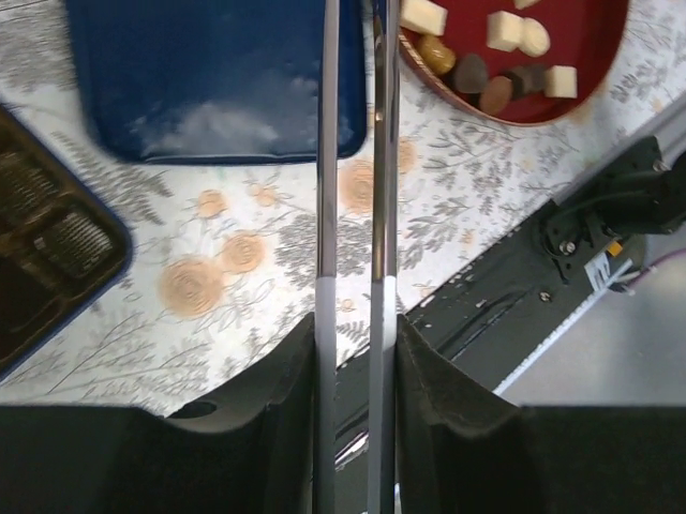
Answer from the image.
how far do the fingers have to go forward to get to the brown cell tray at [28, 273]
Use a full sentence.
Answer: Moving straight along its axis, the tool tip reaches the level of the brown cell tray after 3 in.
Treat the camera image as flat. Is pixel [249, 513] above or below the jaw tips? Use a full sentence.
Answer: Pixel [249, 513] appears below the jaw tips in the camera image.
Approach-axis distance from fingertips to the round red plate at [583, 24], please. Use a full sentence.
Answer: Along the gripper's pointing direction, the round red plate lies ahead of the fingertips by 15 in.
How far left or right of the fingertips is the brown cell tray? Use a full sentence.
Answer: The lateral shift required before the jaws line up with the brown cell tray is 7 in left.
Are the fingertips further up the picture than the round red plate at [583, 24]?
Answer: No.
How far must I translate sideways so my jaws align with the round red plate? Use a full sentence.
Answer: To line the gripper up with the round red plate, it needs to move 9 in right.
